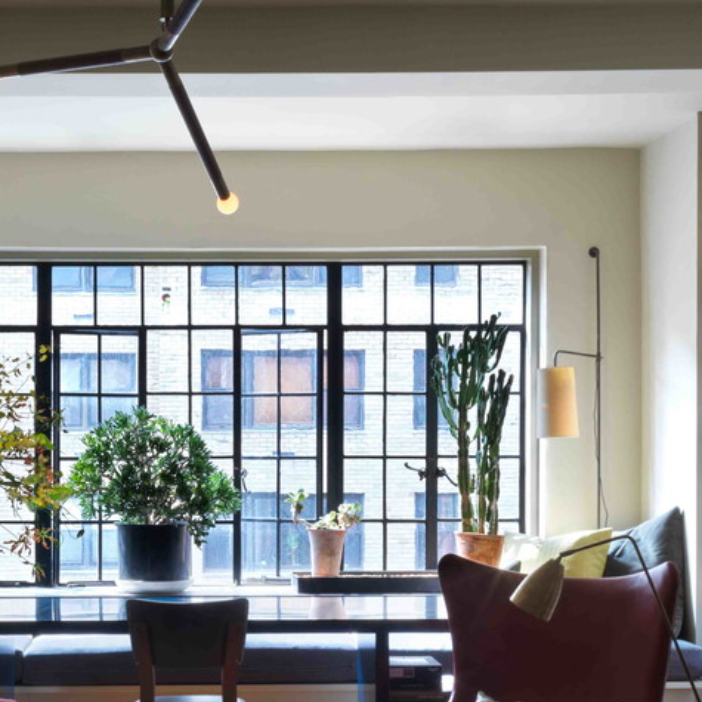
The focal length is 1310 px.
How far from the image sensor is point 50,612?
173 inches

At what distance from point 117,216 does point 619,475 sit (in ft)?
8.99

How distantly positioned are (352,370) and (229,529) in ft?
3.32

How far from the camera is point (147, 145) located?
6248 mm

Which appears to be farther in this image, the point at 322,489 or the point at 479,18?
the point at 322,489

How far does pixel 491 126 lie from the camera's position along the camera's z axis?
6122 mm

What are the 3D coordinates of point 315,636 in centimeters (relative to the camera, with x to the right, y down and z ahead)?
(-16, 130, 590)

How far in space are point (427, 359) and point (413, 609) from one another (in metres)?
2.23

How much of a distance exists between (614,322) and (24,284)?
2.90 meters

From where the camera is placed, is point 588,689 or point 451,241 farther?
point 451,241

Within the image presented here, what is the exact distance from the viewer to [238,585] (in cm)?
632

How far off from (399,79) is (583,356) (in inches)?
92.3

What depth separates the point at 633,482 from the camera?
6545 mm

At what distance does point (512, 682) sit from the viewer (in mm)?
4098

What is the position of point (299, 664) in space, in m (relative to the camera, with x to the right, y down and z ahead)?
(-0.22, 1.36, 5.63)

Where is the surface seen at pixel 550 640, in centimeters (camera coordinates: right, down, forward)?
(62, 91, 413)

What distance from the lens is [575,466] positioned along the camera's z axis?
257 inches

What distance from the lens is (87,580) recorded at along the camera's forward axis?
250 inches

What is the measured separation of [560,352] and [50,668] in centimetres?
283

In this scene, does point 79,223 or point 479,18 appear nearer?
point 479,18

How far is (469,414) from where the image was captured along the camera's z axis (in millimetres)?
6493
